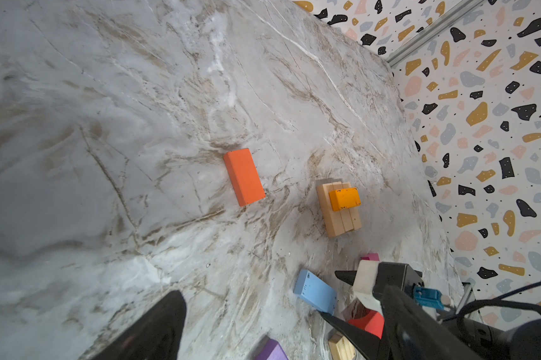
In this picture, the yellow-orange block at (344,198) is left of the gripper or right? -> Right
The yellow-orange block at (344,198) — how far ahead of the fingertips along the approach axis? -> Approx. 22.2 centimetres
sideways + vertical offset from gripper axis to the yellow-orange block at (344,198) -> Right 9.3 centimetres, then down 8.4 centimetres
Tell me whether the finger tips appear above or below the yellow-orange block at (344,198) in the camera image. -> Below
